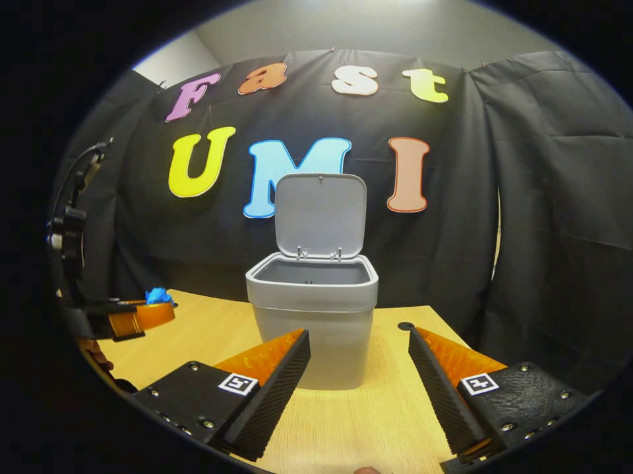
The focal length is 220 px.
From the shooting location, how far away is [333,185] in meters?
0.411

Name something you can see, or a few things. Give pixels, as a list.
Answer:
- grey wall [359, 26]

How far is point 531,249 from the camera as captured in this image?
1.289ft

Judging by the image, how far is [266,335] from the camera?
0.279 meters

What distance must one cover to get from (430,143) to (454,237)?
42.0cm

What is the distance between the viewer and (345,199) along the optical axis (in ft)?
1.374

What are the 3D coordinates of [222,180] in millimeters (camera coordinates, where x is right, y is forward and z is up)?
(-345, 674, 228)

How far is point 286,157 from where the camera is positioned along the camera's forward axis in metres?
0.641

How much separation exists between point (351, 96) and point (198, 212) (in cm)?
74.6

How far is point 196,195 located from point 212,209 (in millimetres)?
97

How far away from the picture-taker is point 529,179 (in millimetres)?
382

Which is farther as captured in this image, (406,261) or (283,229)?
(406,261)

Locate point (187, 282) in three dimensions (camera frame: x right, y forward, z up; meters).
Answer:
(-0.569, 0.760, -0.206)

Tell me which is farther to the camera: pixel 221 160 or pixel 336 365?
pixel 221 160

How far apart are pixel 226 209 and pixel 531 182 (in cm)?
104.1

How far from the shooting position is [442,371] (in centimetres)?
6.7

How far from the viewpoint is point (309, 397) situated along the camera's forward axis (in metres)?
0.281

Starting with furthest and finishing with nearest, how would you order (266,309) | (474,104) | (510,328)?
(474,104) → (510,328) → (266,309)
